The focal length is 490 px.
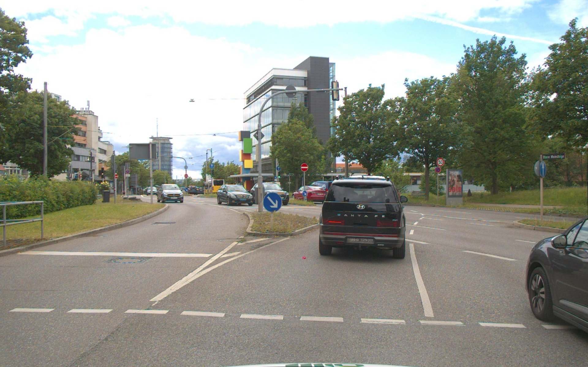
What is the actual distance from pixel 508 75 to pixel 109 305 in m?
43.8

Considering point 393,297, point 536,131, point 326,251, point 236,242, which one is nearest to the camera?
point 393,297

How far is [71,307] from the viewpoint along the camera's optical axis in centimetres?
642

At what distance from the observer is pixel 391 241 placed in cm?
972

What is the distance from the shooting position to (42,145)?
4778 cm

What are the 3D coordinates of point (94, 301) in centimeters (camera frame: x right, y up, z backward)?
(-280, -158, -677)

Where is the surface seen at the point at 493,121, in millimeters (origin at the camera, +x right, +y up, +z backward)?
(16756, 4865, -42478)

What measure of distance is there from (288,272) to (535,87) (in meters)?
22.9

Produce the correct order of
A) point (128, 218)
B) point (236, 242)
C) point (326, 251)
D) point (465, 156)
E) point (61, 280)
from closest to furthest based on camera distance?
1. point (61, 280)
2. point (326, 251)
3. point (236, 242)
4. point (128, 218)
5. point (465, 156)

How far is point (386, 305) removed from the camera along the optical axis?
22.5ft

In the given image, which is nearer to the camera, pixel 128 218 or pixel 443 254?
pixel 443 254

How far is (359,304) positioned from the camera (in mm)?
6773

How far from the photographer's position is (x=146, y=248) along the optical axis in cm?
1247

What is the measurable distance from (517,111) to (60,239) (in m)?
36.2

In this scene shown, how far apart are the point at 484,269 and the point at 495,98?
3383cm

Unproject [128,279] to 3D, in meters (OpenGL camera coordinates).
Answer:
(-2.89, -1.59, -8.37)

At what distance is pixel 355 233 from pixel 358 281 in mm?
1414

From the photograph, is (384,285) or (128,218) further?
(128,218)

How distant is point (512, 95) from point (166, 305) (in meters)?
40.6

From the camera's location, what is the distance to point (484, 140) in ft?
135

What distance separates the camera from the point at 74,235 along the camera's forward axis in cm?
1448

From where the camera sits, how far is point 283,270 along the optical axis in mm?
9408

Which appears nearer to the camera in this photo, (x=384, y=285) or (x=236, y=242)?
(x=384, y=285)
